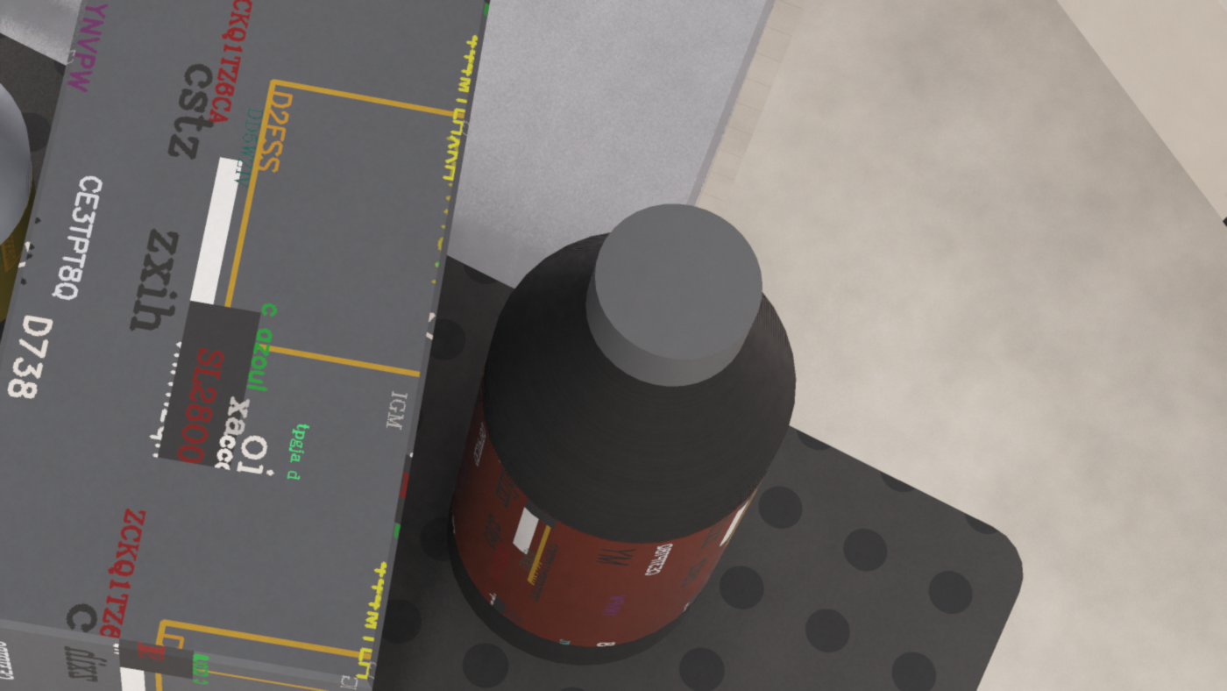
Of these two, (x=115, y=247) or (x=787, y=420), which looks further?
(x=787, y=420)

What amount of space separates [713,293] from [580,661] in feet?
0.472

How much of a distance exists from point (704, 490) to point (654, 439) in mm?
18

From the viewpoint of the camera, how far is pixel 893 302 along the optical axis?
1.599 metres

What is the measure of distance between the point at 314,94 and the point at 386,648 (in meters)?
0.279

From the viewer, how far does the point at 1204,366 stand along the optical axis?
1.610 m

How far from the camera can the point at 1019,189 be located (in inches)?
64.45

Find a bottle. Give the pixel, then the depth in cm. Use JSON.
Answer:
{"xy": [619, 436], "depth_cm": 52.0}

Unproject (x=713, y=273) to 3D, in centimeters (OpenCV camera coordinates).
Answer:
(1.8, -1.3, 50.4)

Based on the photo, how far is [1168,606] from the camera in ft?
5.092

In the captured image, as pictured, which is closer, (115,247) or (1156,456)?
(115,247)

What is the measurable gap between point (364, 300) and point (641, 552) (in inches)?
8.26

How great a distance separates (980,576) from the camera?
64.4cm

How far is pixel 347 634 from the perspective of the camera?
333 mm

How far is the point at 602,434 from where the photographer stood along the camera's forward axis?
1.709 feet

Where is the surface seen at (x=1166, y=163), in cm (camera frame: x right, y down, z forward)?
(32.2, -10.6, 165.6)

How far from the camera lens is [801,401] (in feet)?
5.147

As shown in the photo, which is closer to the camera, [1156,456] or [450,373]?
[450,373]
